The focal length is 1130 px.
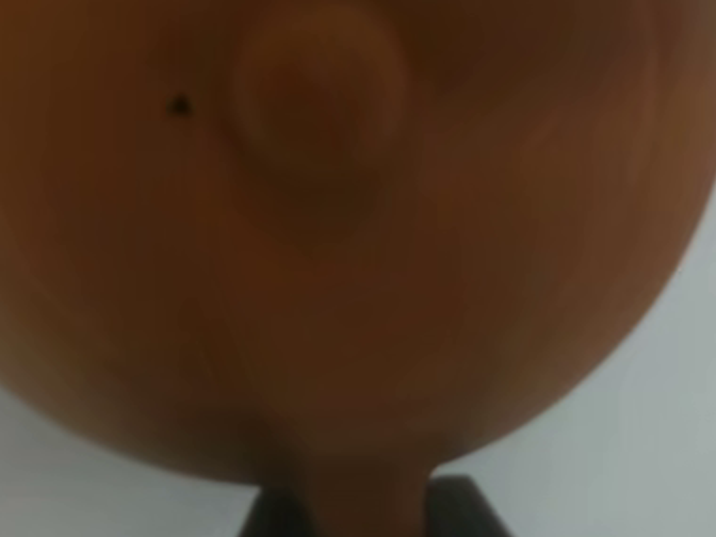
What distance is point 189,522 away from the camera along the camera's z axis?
0.597 ft

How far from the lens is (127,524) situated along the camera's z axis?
175 mm

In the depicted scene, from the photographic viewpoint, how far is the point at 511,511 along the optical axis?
0.230 meters

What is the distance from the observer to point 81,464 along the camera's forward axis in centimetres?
16.7

